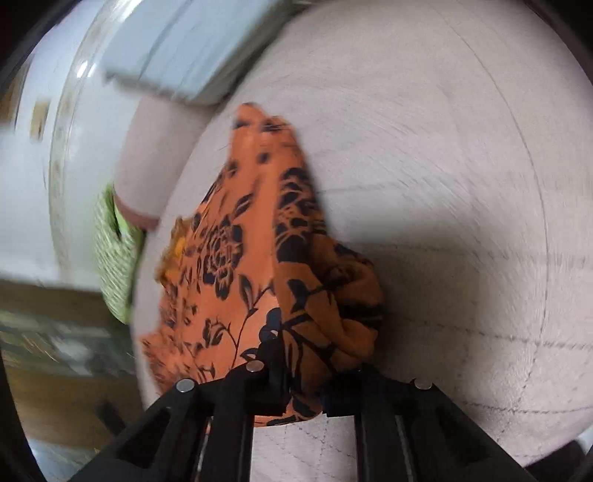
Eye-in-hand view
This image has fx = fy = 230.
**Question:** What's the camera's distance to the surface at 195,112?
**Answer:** 398 mm

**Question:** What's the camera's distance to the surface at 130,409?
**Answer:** 770 mm

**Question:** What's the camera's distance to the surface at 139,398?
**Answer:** 841 mm

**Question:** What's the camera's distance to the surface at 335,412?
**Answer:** 60 mm

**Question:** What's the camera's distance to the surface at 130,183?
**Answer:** 502 mm

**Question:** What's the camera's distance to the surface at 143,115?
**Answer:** 378 mm

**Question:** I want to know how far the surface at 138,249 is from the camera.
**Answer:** 649 mm

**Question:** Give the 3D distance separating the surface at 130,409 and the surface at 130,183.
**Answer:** 1139 mm

